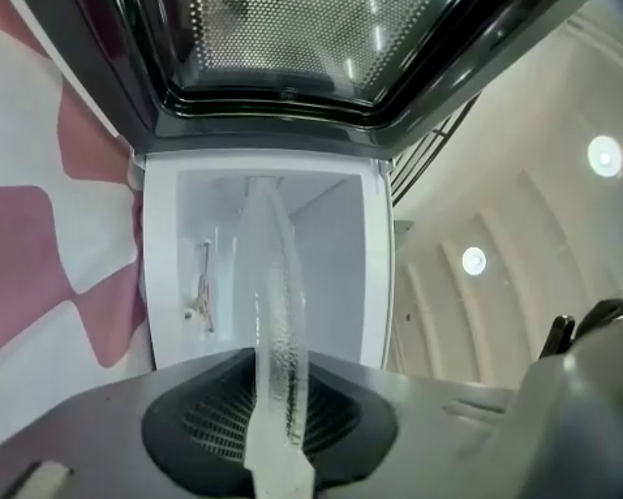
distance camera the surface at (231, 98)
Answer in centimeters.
10.4 centimeters
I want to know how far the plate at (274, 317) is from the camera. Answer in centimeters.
9.6 centimeters
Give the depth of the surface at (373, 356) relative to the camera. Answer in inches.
7.7 inches
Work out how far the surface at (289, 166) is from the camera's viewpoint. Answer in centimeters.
16.8 centimeters
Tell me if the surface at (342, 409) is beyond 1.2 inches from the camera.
yes
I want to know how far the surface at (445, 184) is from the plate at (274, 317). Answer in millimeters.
3904 millimeters
